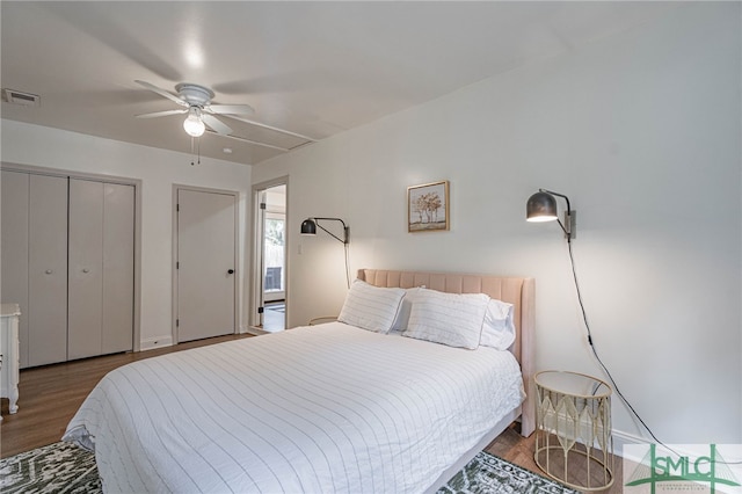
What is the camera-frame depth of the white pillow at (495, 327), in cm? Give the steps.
Opposite edges: (497, 299), (497, 350)
Actual size across the line of sight ≈ 33.7 cm
Apparent size = 350 − 299 = 51 px
Focal length ≈ 350 px
Distance from the camera = focal length × actual size / apparent size = 350 × 33.7 / 51 = 231.3 cm
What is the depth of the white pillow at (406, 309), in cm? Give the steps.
Opposite edges: (417, 286), (395, 333)
Actual size across the line of sight ≈ 42.0 cm
Apparent size = √((417 − 395)² + (333 − 286)²) = 52 px
Distance from the camera = focal length × actual size / apparent size = 350 × 42.0 / 52 = 282.7 cm
